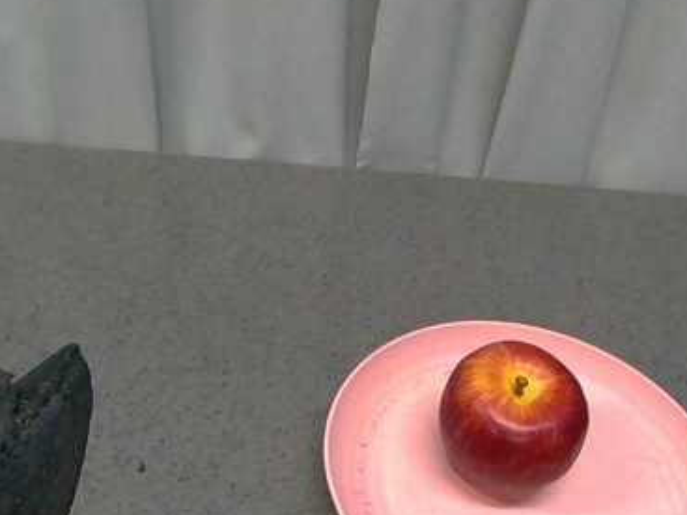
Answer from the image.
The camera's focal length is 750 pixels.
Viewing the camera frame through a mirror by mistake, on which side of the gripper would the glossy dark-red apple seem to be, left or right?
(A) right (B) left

B

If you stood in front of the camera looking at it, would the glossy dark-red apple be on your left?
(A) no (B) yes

B

